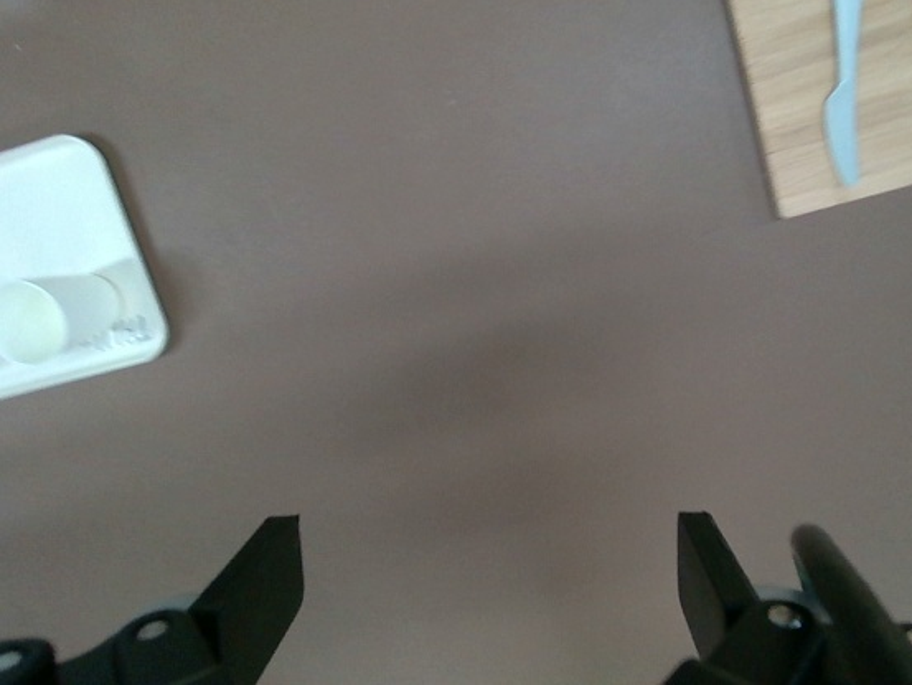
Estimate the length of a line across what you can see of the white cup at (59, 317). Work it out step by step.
Actual span ≈ 6.6 cm
Endpoints: (56, 278), (62, 350)
Apparent span = √((62 - 56)² + (350 - 278)²) = 72 px
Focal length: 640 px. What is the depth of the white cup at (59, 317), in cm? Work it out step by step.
Distance = focal length · actual span / apparent span = 640 · 6.6 / 72 = 58.7 cm
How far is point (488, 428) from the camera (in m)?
0.60
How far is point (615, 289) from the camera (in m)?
0.56
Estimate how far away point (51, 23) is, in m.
0.57
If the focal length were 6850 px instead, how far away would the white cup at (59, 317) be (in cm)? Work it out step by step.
Distance = focal length · actual span / apparent span = 6850 · 6.6 / 72 = 627.9 cm
